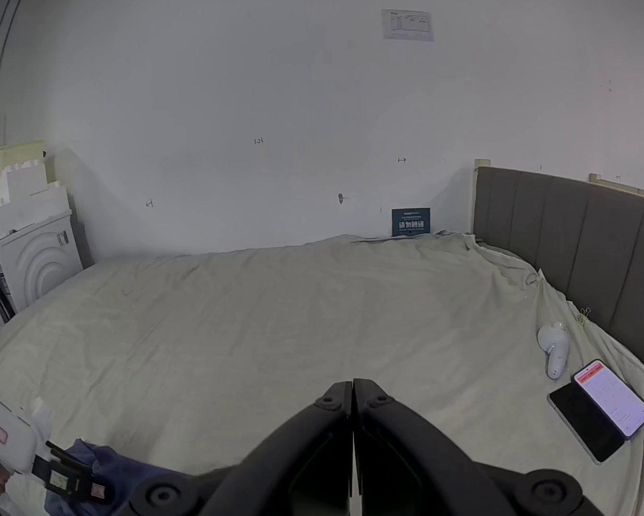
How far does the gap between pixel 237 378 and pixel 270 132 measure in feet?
3.246

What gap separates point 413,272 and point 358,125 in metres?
0.684

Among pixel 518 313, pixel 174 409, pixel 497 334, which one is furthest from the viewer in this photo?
pixel 518 313

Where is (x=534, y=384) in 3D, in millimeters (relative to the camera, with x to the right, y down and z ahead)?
(340, 209, 317)

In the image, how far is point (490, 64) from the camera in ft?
2.867

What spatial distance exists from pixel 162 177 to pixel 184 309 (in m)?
0.839

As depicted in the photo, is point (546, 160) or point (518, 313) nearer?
point (518, 313)

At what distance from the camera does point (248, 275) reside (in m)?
0.886

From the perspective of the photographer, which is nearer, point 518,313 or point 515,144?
point 518,313

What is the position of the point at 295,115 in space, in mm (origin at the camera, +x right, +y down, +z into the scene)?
(-126, -602, 1055)

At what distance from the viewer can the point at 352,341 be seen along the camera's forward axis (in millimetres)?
508

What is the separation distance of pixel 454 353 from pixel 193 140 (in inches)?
51.27

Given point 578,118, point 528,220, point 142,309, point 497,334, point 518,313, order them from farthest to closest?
point 578,118 > point 142,309 > point 528,220 > point 518,313 > point 497,334

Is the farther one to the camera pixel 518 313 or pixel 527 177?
pixel 527 177

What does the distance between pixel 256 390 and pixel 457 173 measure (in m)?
1.145

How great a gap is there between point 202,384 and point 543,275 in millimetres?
838

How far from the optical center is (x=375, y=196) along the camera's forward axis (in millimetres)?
1151

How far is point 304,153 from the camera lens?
1.110 m

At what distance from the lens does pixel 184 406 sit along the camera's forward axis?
1.260ft

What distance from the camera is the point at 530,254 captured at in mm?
625

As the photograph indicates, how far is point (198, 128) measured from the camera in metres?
1.095

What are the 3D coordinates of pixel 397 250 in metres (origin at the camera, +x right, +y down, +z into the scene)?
(0.274, -0.027, 0.964)

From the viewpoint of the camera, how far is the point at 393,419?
0.070 meters
